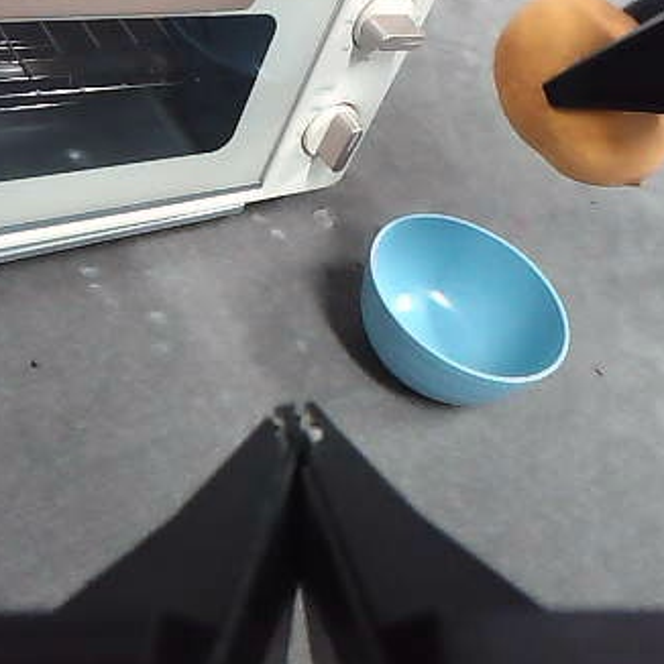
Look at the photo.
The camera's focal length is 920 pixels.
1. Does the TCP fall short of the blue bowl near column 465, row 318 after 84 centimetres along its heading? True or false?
False.
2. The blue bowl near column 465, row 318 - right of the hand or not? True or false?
True.
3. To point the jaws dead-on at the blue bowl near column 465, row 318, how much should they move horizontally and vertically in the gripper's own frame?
10.1 centimetres right / 16.4 centimetres down.
